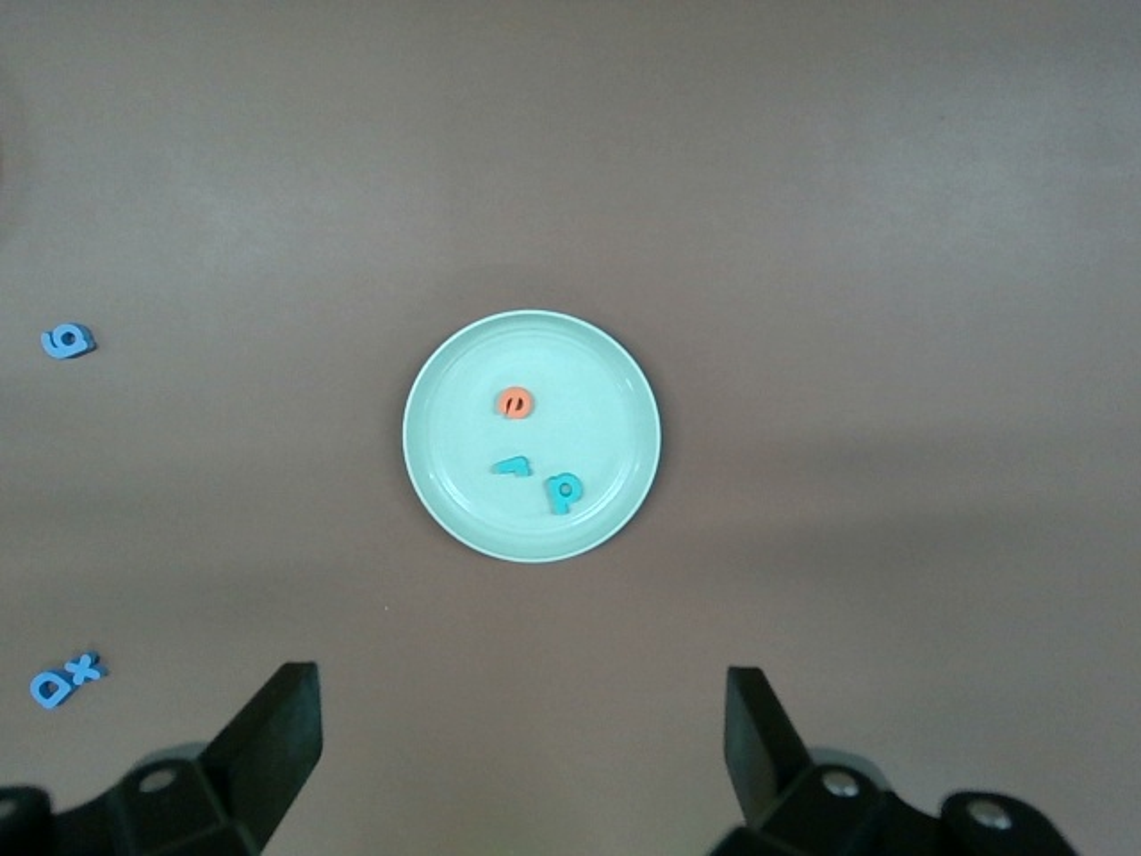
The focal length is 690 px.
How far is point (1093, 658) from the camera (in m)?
0.59
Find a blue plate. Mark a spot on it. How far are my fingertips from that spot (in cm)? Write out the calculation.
Where the fingertips would meet: pixel (529, 682), depth ≈ 16.4 cm
Blue plate: pixel (532, 473), depth ≈ 55.9 cm
Ahead = object depth - fingertip depth = 55.9 - 16.4 = 39.5 cm
Right of the fingertips ≈ -2.4 cm
Down from the fingertips ≈ -2.5 cm
Straight-line distance = √(ahead² + right² + down²) = √(39.5² + (-2.4)² + (-2.5)²) = 39.7 cm
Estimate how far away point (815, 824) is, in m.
0.10
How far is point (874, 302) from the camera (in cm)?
54.2
